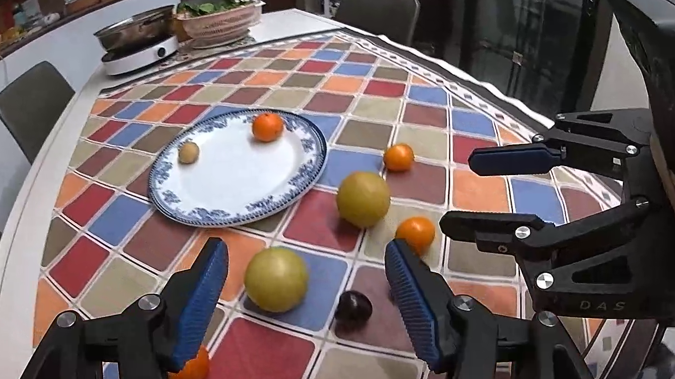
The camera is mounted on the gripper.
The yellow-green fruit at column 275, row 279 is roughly 4.5cm across.
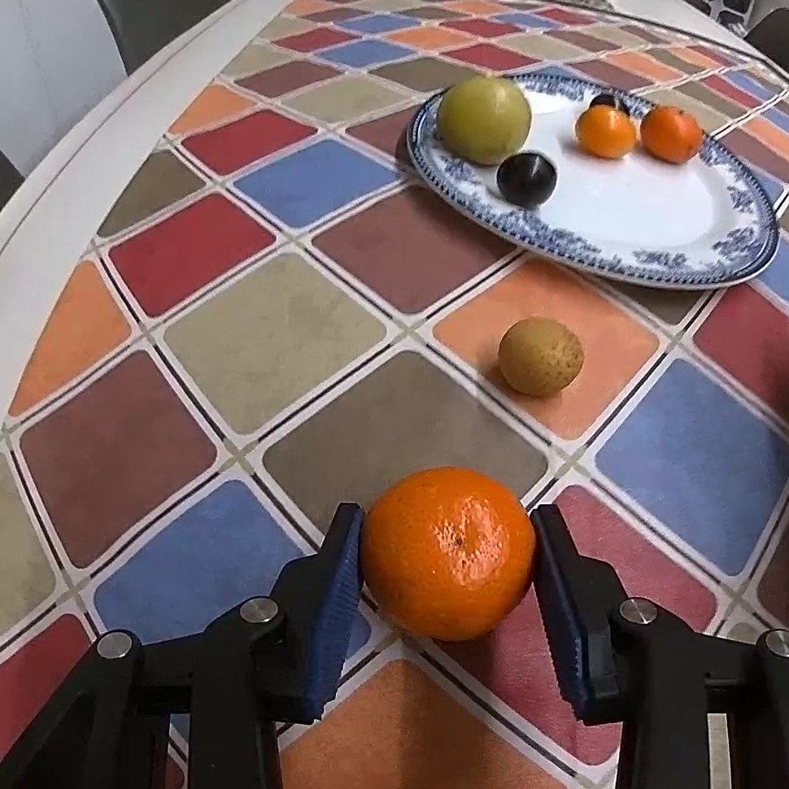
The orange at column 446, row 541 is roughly 3.7cm across.
